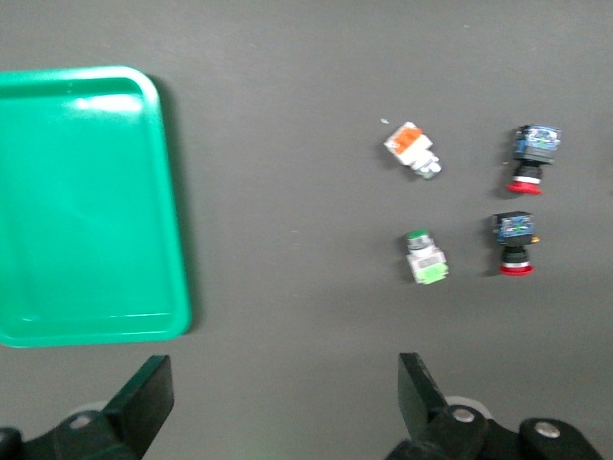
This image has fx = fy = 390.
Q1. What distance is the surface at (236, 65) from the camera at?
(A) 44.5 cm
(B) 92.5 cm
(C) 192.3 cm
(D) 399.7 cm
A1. (A) 44.5 cm

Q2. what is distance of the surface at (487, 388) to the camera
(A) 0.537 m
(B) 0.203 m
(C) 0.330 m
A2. (A) 0.537 m

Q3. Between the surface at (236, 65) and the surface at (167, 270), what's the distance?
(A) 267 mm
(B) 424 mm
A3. (A) 267 mm

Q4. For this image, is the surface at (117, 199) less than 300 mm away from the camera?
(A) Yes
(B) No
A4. (B) No

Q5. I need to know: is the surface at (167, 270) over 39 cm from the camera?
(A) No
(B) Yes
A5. (B) Yes

